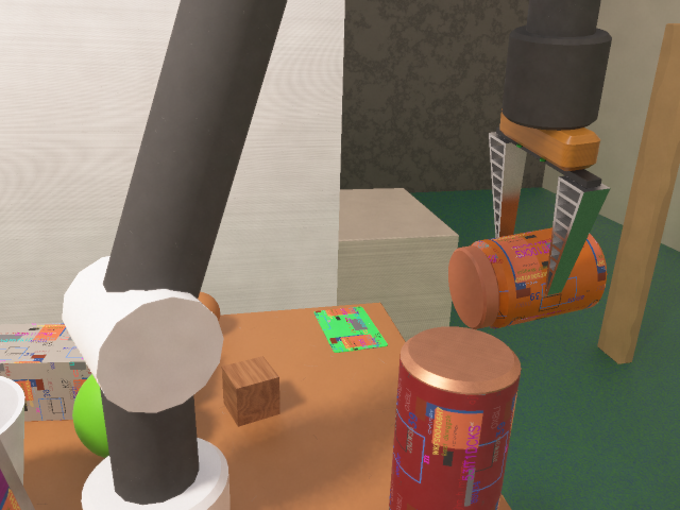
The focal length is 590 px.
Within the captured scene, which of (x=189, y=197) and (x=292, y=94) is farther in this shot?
(x=292, y=94)

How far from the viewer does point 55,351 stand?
44.9cm

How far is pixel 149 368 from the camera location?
0.954 feet

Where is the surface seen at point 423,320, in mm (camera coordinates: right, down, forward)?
(261, 204, 1834)

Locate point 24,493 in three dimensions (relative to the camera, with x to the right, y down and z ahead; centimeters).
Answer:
(-12.2, 9.3, 23.7)

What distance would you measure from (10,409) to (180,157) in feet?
0.641

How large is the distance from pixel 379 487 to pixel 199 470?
119 mm

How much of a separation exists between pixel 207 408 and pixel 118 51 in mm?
500

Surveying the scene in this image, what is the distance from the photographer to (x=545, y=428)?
1635 mm

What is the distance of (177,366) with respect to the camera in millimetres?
300

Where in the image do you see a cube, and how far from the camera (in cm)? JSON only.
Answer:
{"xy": [251, 390], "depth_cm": 44.5}

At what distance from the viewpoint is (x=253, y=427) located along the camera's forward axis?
0.450m

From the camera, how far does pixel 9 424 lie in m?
0.320

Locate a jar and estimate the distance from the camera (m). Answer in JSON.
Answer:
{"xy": [519, 281], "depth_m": 0.471}

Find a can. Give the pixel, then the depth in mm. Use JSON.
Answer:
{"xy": [453, 420], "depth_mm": 299}

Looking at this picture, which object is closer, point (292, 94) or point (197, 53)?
point (197, 53)

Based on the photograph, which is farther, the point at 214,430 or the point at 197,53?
the point at 214,430

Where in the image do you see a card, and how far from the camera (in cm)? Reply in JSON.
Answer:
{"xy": [350, 329], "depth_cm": 59.2}

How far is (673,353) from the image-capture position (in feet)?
6.672

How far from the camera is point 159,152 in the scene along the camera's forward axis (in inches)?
11.11

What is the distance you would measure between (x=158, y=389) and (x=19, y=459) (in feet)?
0.355
